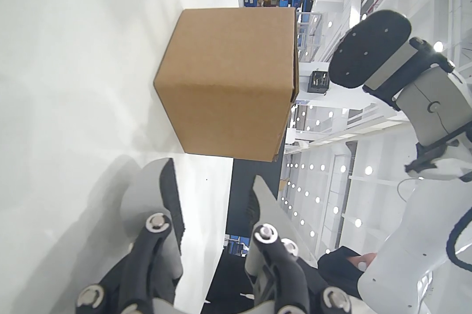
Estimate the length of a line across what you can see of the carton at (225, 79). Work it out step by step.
Physical size ≈ 10.9 cm
Endpoints: (225, 8), (225, 157)
Apparent size = 157 - 8 = 149 px
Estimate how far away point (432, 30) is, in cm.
335.4
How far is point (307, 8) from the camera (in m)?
5.435
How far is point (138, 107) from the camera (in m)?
0.114
